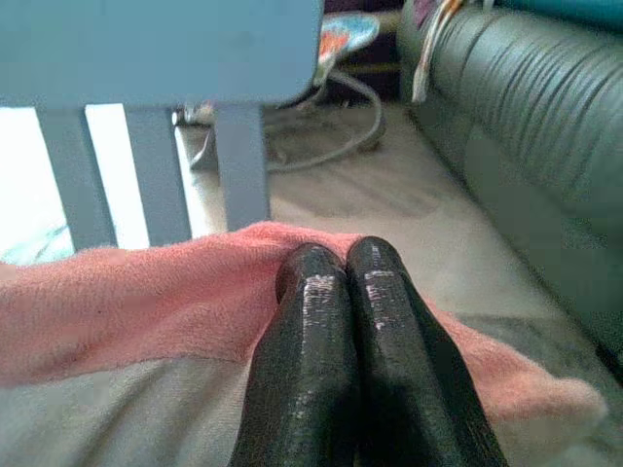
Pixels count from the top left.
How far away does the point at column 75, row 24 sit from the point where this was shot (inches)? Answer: Roughly 13.8in.
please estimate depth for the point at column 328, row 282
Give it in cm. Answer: It's roughly 7.4cm from the lens.
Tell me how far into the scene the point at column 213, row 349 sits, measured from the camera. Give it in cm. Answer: Somewhere near 9.7cm.
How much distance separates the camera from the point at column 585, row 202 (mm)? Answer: 528mm or so.
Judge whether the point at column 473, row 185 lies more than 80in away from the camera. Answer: No
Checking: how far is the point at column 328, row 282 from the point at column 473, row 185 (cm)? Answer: About 91.9cm apart.
